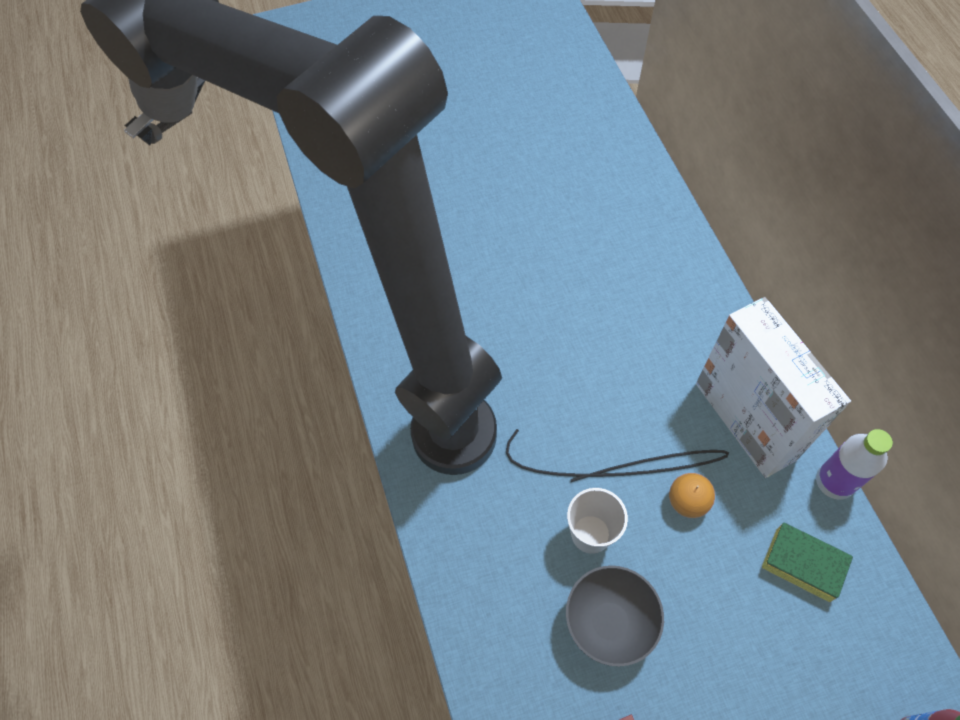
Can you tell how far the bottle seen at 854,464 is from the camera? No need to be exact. 42 inches
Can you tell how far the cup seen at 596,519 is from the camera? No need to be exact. 45 inches
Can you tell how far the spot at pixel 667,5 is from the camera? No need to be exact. 75 inches
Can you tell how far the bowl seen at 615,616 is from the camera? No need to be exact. 43 inches
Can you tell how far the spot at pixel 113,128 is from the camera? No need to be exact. 103 inches
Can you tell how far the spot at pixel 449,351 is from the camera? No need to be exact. 37 inches
